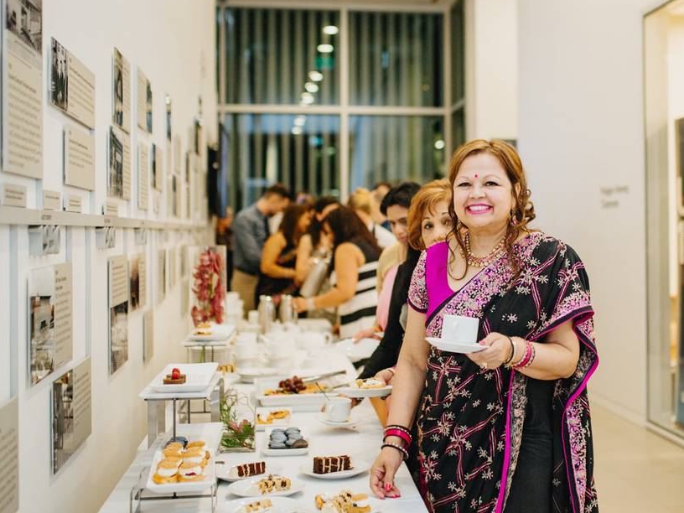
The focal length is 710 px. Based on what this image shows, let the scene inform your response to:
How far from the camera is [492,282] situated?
1840 mm

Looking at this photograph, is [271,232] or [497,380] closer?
[497,380]

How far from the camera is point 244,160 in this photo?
9.76 meters

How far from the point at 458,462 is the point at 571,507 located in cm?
30

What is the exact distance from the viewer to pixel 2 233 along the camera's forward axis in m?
1.34

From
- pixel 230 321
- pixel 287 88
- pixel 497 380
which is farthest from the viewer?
pixel 287 88

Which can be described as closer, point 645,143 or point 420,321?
point 420,321

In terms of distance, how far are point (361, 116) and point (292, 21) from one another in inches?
63.6

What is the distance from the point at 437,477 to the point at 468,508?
11 centimetres

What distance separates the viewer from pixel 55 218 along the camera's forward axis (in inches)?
63.6

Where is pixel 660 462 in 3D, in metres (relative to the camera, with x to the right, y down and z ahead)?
(1.86, 1.20, 4.22)

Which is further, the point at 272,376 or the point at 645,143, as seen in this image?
the point at 645,143

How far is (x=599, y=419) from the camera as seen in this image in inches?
209

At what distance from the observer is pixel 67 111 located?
1737 millimetres

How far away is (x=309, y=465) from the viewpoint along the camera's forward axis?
74.5 inches

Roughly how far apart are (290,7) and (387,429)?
8.78 m

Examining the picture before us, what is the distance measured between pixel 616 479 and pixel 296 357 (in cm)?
189

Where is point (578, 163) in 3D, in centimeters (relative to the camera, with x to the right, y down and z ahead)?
(194, -76, 592)

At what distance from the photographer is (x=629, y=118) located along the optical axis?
5151mm

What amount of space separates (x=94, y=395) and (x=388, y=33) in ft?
29.0

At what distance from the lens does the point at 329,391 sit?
269cm

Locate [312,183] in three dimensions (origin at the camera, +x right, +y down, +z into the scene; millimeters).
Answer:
(-413, -1015, 9887)

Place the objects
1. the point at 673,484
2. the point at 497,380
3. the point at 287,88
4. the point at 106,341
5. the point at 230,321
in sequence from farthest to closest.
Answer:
the point at 287,88 > the point at 230,321 > the point at 673,484 > the point at 106,341 > the point at 497,380
